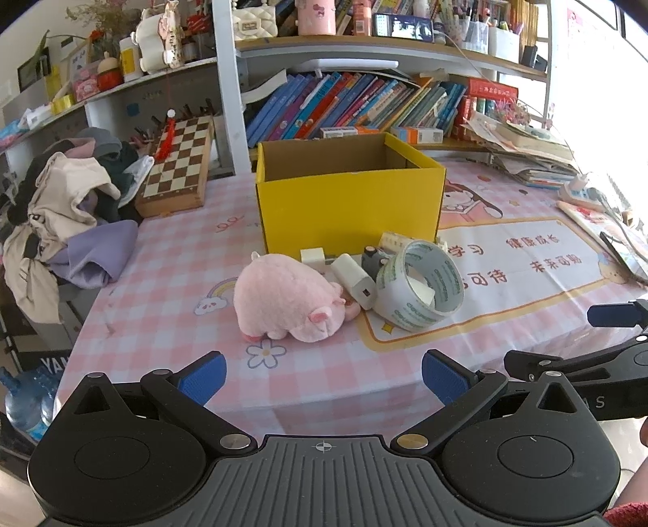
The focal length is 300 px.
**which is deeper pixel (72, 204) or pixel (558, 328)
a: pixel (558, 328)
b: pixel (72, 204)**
b

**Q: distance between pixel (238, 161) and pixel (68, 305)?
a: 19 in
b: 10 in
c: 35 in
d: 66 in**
c

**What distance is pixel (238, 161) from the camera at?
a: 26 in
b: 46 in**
a

